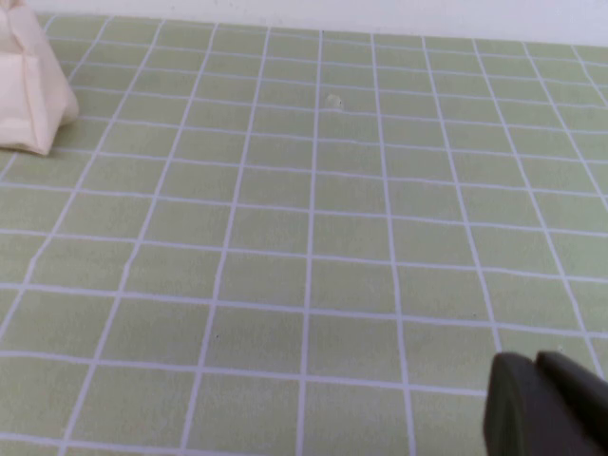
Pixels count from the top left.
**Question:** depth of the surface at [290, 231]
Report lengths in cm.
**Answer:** 31.8

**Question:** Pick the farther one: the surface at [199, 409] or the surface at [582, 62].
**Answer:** surface at [582, 62]

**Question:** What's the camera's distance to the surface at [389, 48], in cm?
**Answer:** 48.2

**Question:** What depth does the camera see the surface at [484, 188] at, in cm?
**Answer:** 35.8

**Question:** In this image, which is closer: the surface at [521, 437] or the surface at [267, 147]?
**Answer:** surface at [521, 437]

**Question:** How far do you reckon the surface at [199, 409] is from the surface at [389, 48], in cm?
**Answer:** 35.3

